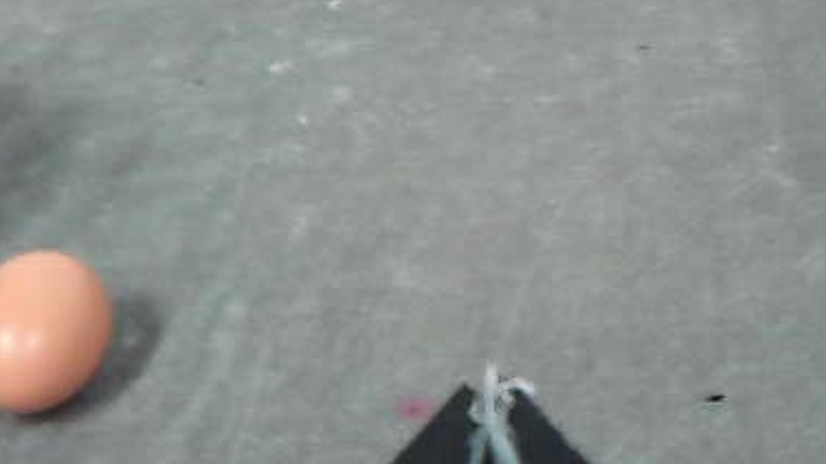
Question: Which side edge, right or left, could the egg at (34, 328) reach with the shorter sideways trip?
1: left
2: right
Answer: 1

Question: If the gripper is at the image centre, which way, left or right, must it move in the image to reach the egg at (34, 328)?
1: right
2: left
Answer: 2

